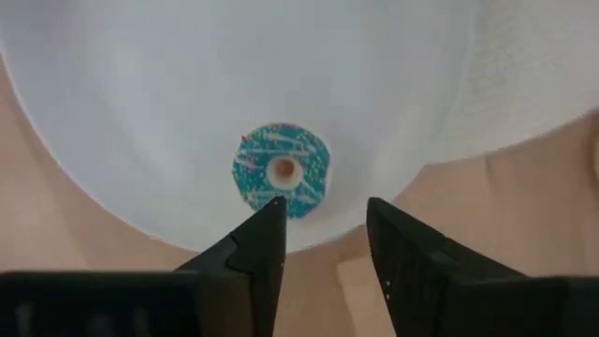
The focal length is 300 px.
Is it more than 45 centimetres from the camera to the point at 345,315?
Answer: No
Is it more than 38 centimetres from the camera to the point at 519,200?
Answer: No
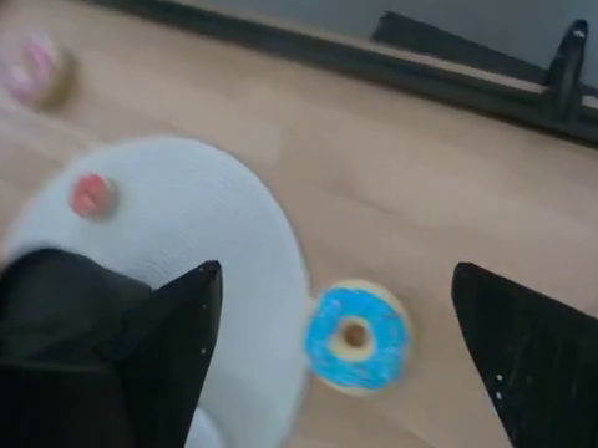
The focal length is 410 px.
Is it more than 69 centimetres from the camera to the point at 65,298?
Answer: No
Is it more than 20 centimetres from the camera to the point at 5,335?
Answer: Yes
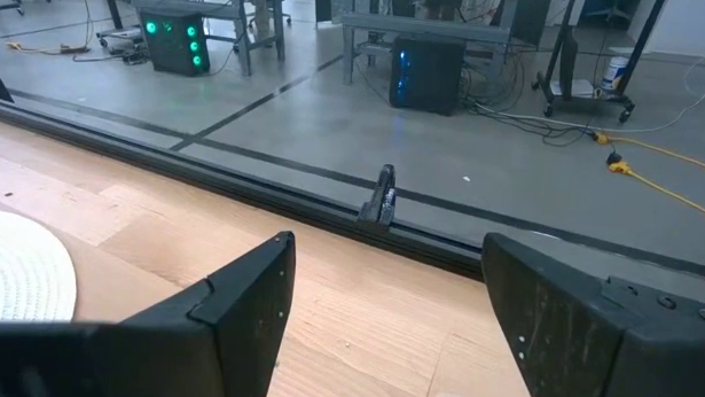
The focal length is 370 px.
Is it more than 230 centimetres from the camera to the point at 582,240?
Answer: No
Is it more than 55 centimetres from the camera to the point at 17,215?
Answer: No
